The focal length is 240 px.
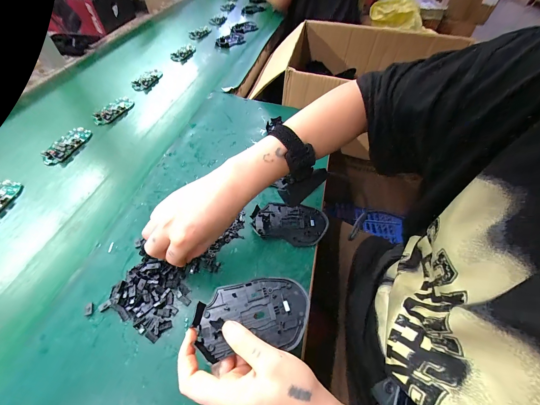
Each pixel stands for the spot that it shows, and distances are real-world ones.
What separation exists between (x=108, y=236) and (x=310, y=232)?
0.292 meters

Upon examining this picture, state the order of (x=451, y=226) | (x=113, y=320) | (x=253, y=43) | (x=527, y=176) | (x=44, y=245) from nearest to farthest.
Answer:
(x=527, y=176) → (x=451, y=226) → (x=113, y=320) → (x=44, y=245) → (x=253, y=43)

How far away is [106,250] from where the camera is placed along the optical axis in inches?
12.88

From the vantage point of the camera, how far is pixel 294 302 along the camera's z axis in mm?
257

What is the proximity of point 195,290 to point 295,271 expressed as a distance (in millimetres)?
133

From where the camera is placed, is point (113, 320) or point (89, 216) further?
point (89, 216)

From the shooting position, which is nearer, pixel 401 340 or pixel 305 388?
pixel 305 388

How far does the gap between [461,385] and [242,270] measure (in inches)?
9.74

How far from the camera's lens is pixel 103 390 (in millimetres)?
242

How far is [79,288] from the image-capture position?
29.6 centimetres

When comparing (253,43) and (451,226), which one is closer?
(451,226)

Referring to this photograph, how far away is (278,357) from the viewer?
20.6 centimetres

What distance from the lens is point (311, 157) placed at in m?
0.291

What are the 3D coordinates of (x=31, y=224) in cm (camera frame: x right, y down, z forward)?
(-34.9, 3.2, 35.1)

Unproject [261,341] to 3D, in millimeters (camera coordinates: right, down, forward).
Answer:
(-8, 125, 216)

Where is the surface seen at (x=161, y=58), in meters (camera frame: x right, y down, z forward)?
(-0.316, -0.421, 0.700)

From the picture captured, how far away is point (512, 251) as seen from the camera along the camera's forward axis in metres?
0.197

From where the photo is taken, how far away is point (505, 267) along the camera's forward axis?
20.0 cm

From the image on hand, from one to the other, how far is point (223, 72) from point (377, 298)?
67.2 centimetres

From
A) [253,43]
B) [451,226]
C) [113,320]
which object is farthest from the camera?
[253,43]

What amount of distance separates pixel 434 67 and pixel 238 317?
32.4cm

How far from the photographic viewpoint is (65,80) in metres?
0.625

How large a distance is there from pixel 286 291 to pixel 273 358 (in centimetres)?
7.0
